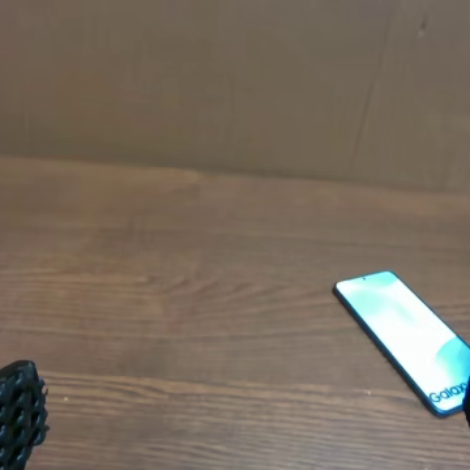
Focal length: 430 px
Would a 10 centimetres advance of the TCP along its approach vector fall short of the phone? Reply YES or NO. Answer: YES
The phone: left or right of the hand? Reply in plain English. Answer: Right, judging by the image.
